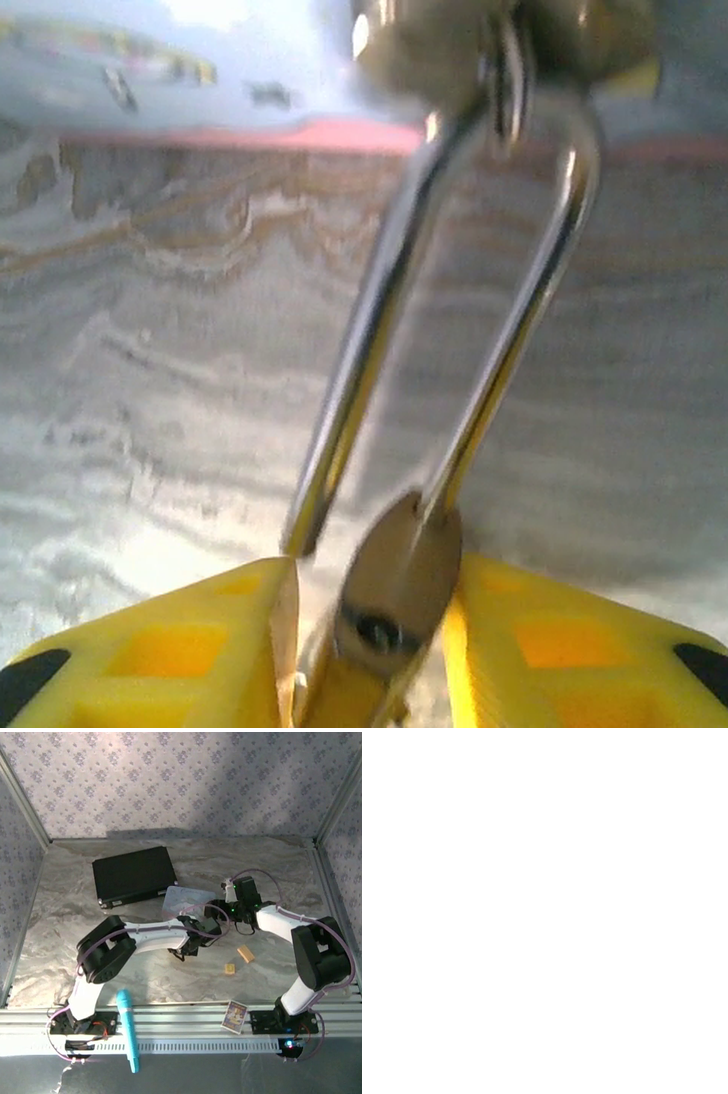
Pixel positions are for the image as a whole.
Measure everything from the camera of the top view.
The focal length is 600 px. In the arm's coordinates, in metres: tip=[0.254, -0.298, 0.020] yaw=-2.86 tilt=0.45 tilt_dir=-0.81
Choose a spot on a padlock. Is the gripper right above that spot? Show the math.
Padlock: at (384, 303)
Going straight down, the gripper lands at: (366, 588)
Gap right in the image ~ 0.002 m
Gap up in the image ~ 0.044 m
Image right, in the arm's axes = (cos(yaw), sin(yaw)) = (cos(-2.86), sin(-2.86)) = (-0.961, -0.278)
Image up, in the arm's axes = (-sin(yaw), cos(yaw)) = (0.278, -0.961)
Move = gap right * image right + gap up * image up = 0.002 * (-0.961, -0.278) + 0.044 * (0.278, -0.961) = (0.010, -0.043) m
New position = tip + move = (0.254, -0.298) + (0.010, -0.043) = (0.264, -0.341) m
Distance to move = sqrt(0.010**2 + (-0.043)**2) = 0.044 m
Lined up (within 0.02 m)? 0.044 >= 0.02, so no
